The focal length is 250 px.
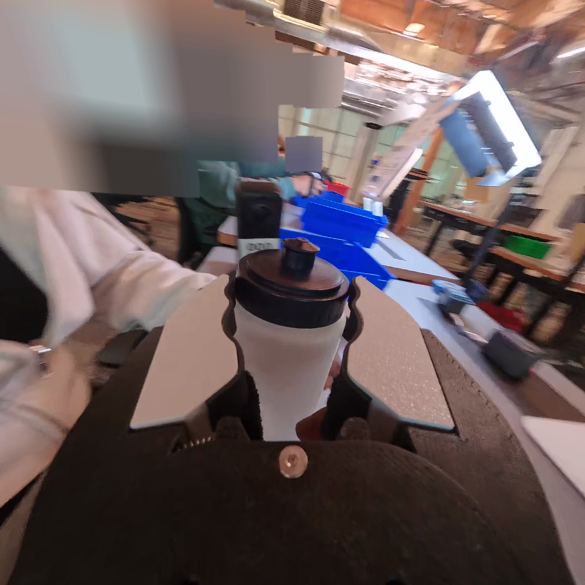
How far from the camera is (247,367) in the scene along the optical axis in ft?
0.432

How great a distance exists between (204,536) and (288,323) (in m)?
0.083

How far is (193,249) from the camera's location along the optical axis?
3.645 feet

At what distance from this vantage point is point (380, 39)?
3564 millimetres

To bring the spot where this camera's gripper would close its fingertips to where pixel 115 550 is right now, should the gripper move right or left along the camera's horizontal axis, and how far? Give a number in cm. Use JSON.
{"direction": "left", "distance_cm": 2.6}

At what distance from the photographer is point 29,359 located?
19.3 cm

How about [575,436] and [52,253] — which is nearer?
[52,253]

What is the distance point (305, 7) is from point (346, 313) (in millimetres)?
4888

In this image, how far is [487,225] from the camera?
2018 millimetres

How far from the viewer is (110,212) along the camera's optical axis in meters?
2.211

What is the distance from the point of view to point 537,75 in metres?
3.690

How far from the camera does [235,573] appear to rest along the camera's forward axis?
0.122ft

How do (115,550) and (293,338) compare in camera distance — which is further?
(293,338)

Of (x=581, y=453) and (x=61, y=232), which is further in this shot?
(x=581, y=453)

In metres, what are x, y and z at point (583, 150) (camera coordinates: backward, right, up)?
(-3.954, 4.680, 2.295)

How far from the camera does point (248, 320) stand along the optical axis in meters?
0.124

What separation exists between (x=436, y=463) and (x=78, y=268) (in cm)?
34.3

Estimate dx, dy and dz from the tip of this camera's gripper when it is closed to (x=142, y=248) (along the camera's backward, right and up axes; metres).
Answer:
(-0.252, -0.241, 0.063)

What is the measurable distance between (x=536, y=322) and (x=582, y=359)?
0.766m

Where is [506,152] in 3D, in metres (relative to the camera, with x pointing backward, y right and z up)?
(-0.638, 0.557, 0.364)

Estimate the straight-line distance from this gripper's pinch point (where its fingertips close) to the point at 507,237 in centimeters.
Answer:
263.9

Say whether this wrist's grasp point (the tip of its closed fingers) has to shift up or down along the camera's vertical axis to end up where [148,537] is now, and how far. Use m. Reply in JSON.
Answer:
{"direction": "down", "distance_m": 0.049}

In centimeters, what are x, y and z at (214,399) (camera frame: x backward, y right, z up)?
(-6.6, -2.1, -2.9)

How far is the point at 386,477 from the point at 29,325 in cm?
30.7

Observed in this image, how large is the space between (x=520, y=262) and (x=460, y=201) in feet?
4.881

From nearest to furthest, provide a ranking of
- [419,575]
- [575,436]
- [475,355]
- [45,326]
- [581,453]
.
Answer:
1. [419,575]
2. [45,326]
3. [581,453]
4. [575,436]
5. [475,355]

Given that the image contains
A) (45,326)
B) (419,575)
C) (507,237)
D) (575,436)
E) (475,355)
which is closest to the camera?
(419,575)
